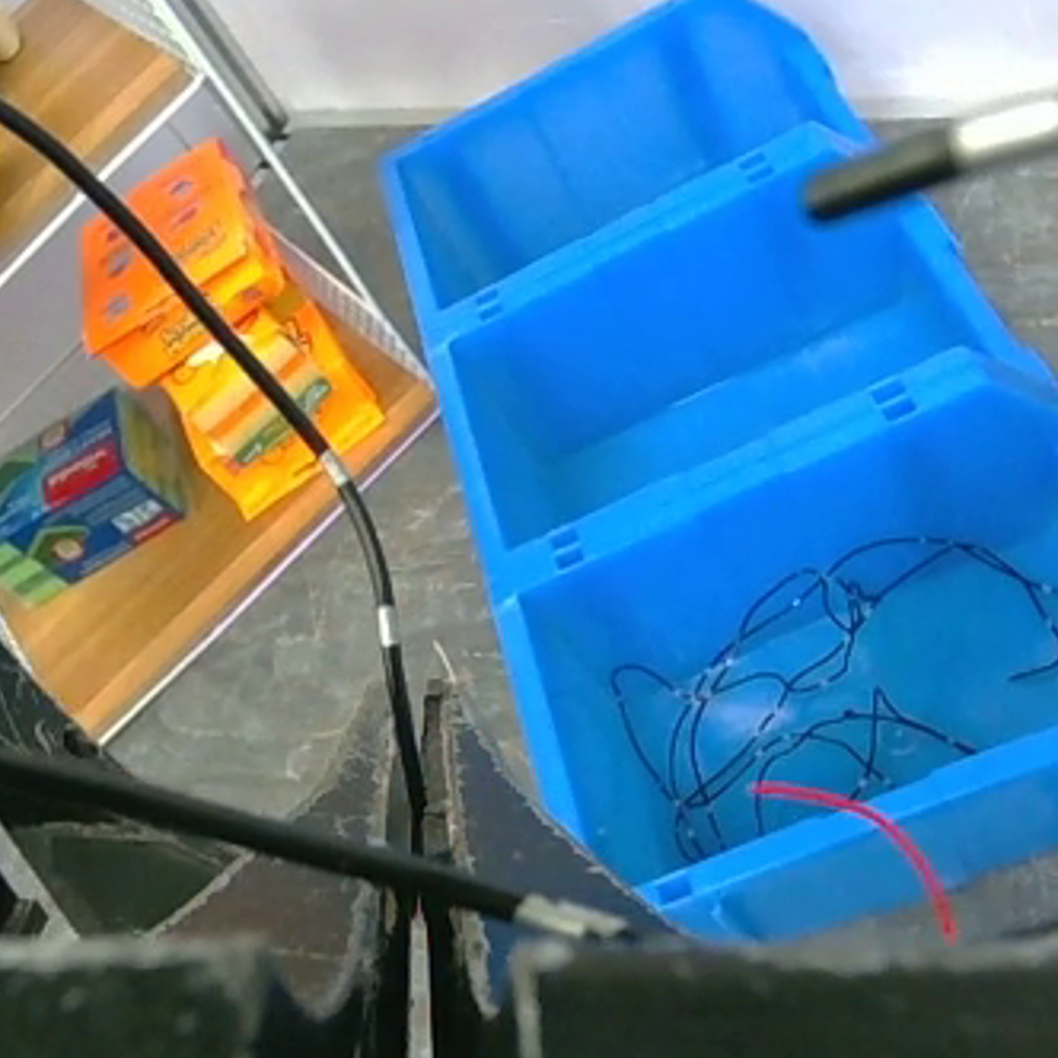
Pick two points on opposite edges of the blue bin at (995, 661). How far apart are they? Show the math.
Real span ≈ 17.4 cm
Opposite edges: (772, 444), (972, 875)
Span in pixels = √((972 - 772)² + (875 - 444)²) = 475 px
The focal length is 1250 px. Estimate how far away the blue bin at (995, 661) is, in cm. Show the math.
Distance from the camera = focal length · real span / span in pixels = 1250 · 17.4 / 475 = 45.8 cm
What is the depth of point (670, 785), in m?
0.54
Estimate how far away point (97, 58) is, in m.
0.59
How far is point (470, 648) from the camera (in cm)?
63.2
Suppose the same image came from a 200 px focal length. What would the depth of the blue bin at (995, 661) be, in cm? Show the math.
Distance from the camera = focal length · real span / span in pixels = 200 · 17.4 / 475 = 7.3 cm
